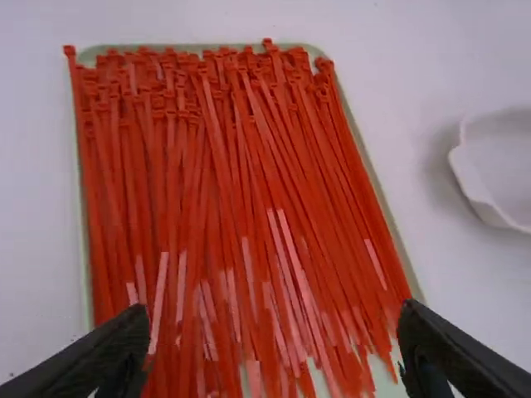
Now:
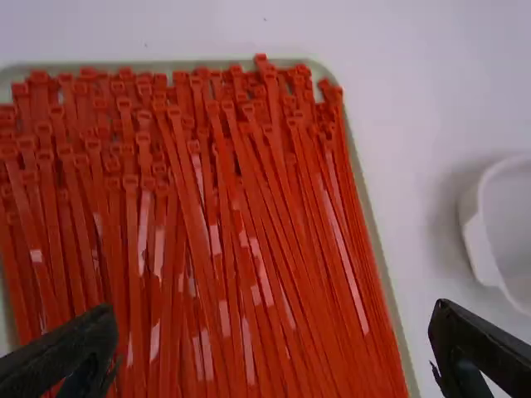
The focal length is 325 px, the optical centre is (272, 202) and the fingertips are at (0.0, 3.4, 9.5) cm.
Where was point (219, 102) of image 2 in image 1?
[236, 67]
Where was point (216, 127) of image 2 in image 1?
[234, 83]
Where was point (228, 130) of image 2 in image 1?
[243, 85]
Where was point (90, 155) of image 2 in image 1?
[144, 96]
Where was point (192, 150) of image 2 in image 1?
[216, 96]
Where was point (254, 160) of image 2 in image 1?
[263, 105]
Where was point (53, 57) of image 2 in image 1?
[121, 40]
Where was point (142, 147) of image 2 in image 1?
[179, 92]
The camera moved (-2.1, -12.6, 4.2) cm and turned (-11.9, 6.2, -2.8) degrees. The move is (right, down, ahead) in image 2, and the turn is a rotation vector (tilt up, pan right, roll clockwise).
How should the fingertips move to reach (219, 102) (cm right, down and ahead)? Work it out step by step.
Match in image 1: (236, 67)
Lens distortion: small
With the camera's turn undone = (236, 67) rotated by (11.9, -6.2, 2.8) degrees = (202, -27)
Shift in y = -27 - 102 = -129 px
Pixels from centre = -27 - 202 = -229 px
Depth = (focal length * move down - pixels from centre * move ahead) / shift = (325 * (-12.6) - (-229) * 4.2) / (-129) = (-4095 - (-961.8)) / (-129) = -3133.2 / (-129) = 24.3 cm
Right of the camera = (x - centre x) * depth / focal length = (219 - 272) * 24.3 / 325 = -4.0 cm
Down from the camera = (y - centre y) * depth / focal length = (102 - 202) * 24.3 / 325 = -7.5 cm
From the fingertips = (right, down, depth) - fingertips = (-4.0, -7.5, 24.3) - (0.0, 3.4, 9.5) = (-4.0, -10.9, 14.8) cm
If I closed now, would that point be between the fingertips? no
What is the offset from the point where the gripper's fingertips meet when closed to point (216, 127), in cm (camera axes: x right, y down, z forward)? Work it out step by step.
Match in image 1: (234, 83)
Lens distortion: small
With the camera's turn undone = (234, 83) rotated by (11.9, -6.2, 2.8) degrees = (200, -7)
Shift in y = -7 - 127 = -134 px
Pixels from centre = -7 - 202 = -209 px
Depth = (focal length * move down - pixels from centre * move ahead) / shift = (325 * (-12.6) - (-209) * 4.2) / (-134) = (-4095 - (-877.8)) / (-134) = -3217.2 / (-134) = 24.0 cm
Right of the camera = (x - centre x) * depth / focal length = (216 - 272) * 24.0 / 325 = -4.1 cm
Down from the camera = (y - centre y) * depth / focal length = (127 - 202) * 24.0 / 325 = -5.5 cm
From the fingertips = (right, down, depth) - fingertips = (-4.1, -5.5, 24.0) - (0.0, 3.4, 9.5) = (-4.1, -8.9, 14.5) cm
If I closed now, would that point be between the fingertips? no
